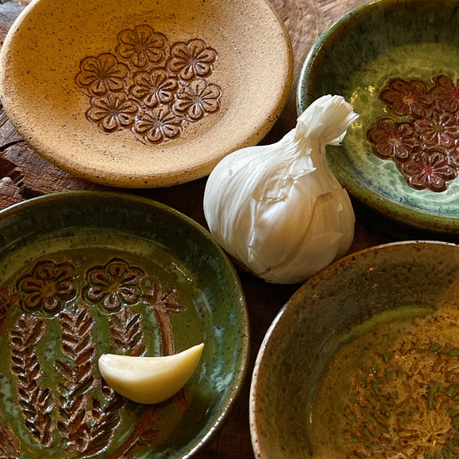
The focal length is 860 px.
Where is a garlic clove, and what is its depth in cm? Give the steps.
Pixel: (149, 374)
Edges: (104, 379), (195, 369)
Size in the image = √((195 − 104)² + (379 − 369)²) = 92 px
Real size ≈ 3.1 cm
Distance from the camera = focal length × real size / size in the image = 860 × 3.1 / 92 = 29.0 cm
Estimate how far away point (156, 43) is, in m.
0.394
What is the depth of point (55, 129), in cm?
34.9
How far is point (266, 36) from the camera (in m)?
0.374
